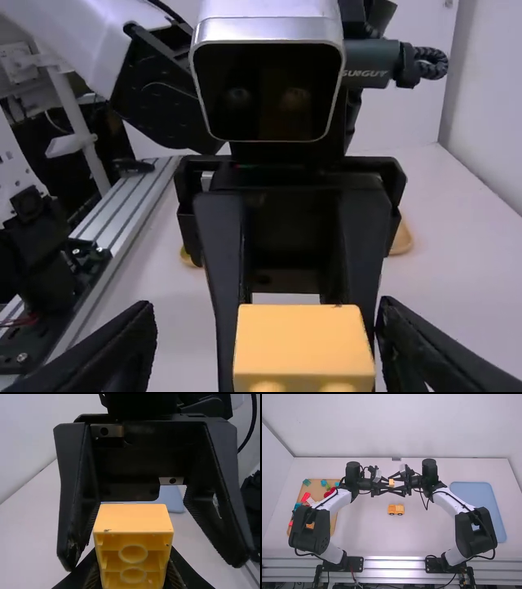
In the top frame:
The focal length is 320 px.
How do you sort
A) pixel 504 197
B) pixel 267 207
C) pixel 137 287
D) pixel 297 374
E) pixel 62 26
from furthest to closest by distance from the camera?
pixel 504 197
pixel 137 287
pixel 62 26
pixel 267 207
pixel 297 374

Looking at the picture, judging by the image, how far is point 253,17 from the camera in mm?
87

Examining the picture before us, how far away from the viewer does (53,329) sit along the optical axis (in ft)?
1.295

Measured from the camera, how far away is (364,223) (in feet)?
0.383

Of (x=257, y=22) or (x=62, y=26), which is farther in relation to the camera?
(x=62, y=26)

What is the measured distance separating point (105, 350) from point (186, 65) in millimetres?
171

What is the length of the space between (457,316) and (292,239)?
351 millimetres

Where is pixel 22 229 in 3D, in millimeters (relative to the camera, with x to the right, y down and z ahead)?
(-255, 31, 337)

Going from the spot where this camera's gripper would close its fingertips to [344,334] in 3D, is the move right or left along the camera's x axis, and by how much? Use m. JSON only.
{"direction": "right", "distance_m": 0.019}

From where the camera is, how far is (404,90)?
29.12 inches

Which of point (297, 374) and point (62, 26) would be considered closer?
point (297, 374)

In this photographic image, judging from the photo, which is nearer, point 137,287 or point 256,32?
point 256,32

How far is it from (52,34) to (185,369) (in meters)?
0.353

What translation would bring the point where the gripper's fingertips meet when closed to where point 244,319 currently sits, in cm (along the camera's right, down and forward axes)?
(-0.5, -0.4, -1.4)

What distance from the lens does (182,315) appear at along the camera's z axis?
0.442 m

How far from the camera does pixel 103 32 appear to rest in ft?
0.616

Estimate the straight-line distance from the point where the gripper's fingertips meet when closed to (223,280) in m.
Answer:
0.019

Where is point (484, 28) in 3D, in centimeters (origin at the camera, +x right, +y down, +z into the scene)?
(43.5, -33.6, 62.1)

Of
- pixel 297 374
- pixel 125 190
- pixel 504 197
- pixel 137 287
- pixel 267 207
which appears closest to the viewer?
pixel 297 374

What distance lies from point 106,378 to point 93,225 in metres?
0.636

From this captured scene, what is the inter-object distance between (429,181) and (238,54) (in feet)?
2.189

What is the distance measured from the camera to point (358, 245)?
4.40 inches

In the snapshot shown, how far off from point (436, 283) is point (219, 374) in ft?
1.396

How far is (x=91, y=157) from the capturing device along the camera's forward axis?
1.228 metres

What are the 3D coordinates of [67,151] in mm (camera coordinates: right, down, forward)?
(-717, -178, 1168)

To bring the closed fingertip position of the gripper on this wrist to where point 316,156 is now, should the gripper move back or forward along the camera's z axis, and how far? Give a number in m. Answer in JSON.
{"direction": "forward", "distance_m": 0.046}

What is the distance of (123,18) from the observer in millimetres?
190
